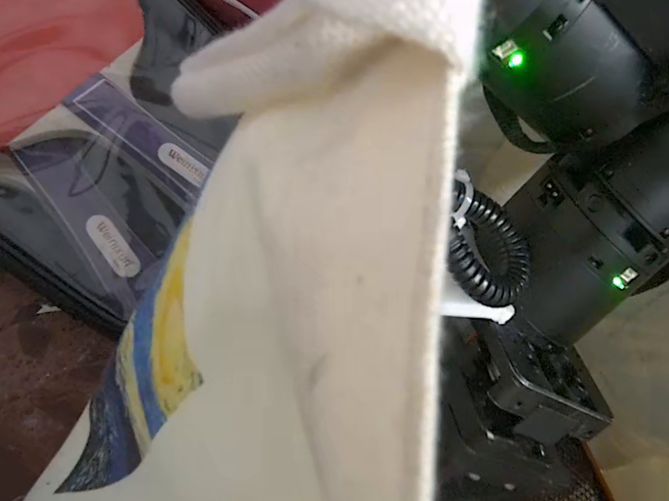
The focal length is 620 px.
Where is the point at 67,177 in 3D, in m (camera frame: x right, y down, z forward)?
(-0.128, -0.034, 0.323)

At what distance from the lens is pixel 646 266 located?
0.604 ft

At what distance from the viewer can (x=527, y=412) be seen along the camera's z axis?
203mm

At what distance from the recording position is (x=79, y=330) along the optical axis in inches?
12.89

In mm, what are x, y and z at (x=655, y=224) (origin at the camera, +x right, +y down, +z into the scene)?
(98, -8, 179)

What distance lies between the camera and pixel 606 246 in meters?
0.188

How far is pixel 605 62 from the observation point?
0.154 meters

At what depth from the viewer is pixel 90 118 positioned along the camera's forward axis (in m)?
0.335

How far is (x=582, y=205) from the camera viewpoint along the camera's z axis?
191mm

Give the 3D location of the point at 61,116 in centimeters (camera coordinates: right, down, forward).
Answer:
(-13.4, -6.4, 33.1)

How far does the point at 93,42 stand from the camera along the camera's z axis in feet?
1.157

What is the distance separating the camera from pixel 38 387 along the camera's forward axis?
1.033 feet
